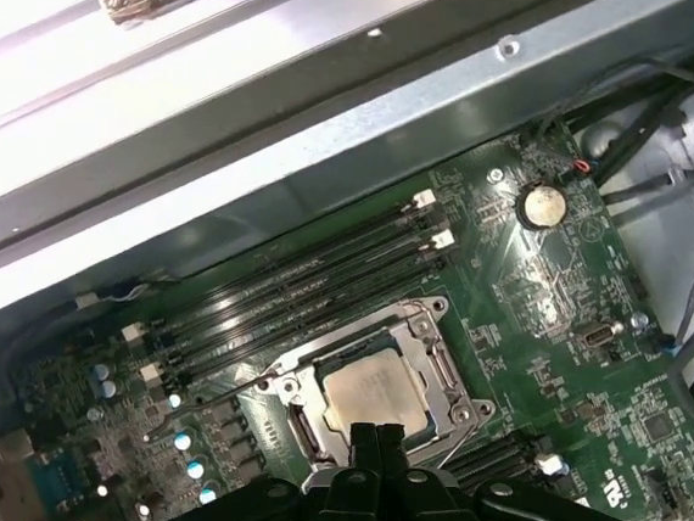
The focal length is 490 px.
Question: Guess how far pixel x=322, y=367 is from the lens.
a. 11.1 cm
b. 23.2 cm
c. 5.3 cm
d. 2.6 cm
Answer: b.

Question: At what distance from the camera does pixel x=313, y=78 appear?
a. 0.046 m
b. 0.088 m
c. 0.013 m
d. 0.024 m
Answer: b.

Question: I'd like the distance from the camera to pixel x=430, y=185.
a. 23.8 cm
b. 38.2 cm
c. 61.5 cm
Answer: a.

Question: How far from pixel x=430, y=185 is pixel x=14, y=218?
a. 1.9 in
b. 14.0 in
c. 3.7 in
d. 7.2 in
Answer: d.

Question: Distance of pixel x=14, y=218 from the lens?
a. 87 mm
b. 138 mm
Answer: a.

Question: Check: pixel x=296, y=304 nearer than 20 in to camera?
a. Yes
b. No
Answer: a.

